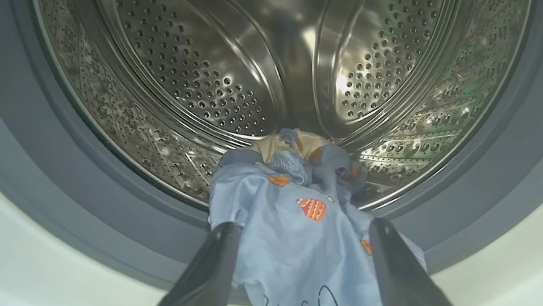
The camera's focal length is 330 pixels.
**Checking: how far is the surface at (x=347, y=216) from my camera right now? Use centimeters. Format: JSON**
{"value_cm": 23.2}

**How much distance lies between the blue cloth near (x=305, y=273) and the steel drum near (x=184, y=71), point to point? Use centimeters. Format: JSON**
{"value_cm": 39.9}

**Which is closest to the camera between the steel drum near (x=184, y=71) and the blue cloth near (x=305, y=273)? Format: JSON**
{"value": "blue cloth"}

**Need depth of the surface at (x=64, y=165) from the camera. Use centimeters. Format: JSON**
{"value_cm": 19.2}

**What is the direct line distance between the surface at (x=347, y=216) and the surface at (x=64, y=165)? Use centimeters. Format: JSON**
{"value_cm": 17.5}

**From this vantage point, how far off is the surface at (x=281, y=291)? Use centimeters. Format: JSON**
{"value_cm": 16.1}

**How do the surface at (x=386, y=46) and the surface at (x=504, y=157) compare, which is closer to the camera? Format: JSON**
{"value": "surface at (x=504, y=157)"}

**Report the depth value at the surface at (x=488, y=140). Use centimeters. Format: JSON**
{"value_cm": 20.8}

